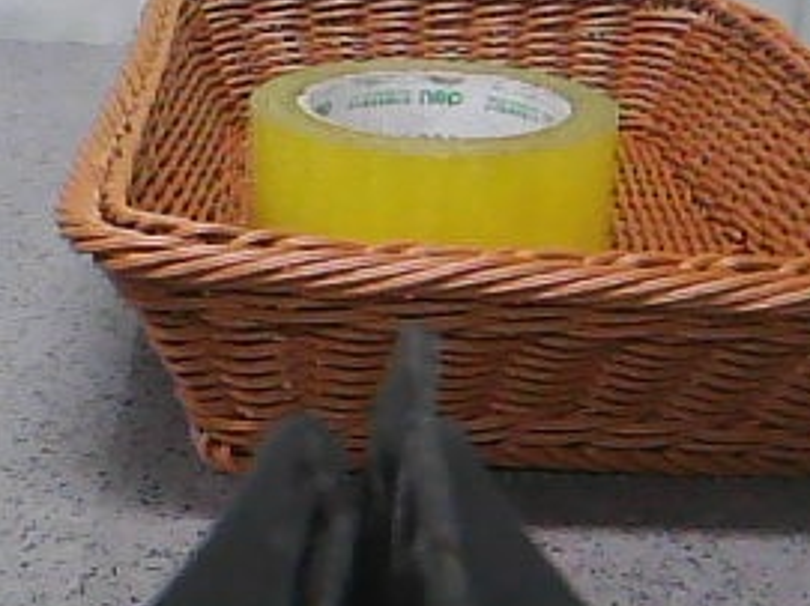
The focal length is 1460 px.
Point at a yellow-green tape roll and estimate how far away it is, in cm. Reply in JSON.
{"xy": [387, 150], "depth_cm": 38.9}
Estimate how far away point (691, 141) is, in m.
0.561
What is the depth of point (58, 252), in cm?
47.9
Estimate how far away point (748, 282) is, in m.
0.304
